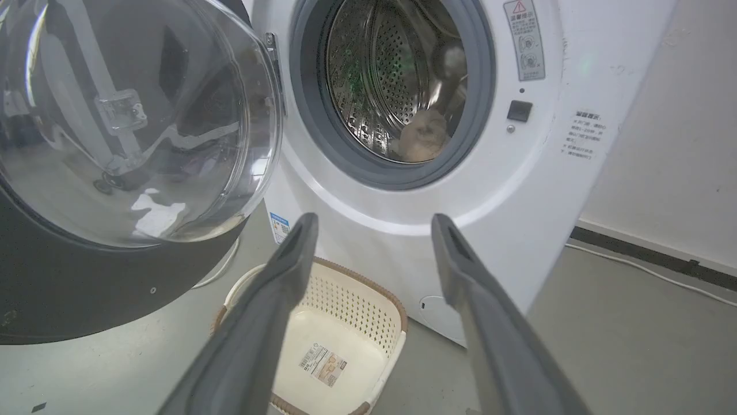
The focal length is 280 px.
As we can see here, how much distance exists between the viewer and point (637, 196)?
0.72m

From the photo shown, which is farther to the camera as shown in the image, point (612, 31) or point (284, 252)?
point (612, 31)

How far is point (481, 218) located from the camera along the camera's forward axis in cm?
39.8

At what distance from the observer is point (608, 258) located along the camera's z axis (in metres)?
0.80

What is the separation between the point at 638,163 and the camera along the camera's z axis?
27.14 inches

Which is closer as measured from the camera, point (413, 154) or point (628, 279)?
point (413, 154)

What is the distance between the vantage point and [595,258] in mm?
800

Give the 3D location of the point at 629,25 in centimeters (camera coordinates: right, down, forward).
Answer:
(22.6, -15.6, 22.8)

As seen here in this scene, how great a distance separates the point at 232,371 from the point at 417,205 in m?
0.43

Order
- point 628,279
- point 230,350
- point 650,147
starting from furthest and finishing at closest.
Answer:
1. point 628,279
2. point 650,147
3. point 230,350

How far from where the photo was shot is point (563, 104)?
0.925 feet

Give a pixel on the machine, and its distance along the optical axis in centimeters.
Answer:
(518, 173), 35.1 centimeters

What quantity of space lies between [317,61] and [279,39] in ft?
0.24

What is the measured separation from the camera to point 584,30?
0.813 ft

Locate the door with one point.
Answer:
[116, 144]

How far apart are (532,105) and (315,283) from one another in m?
0.51

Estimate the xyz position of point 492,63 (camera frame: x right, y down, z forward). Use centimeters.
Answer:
(14.3, -16.3, 31.9)

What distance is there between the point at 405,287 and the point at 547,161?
0.35 metres

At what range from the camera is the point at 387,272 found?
575 mm
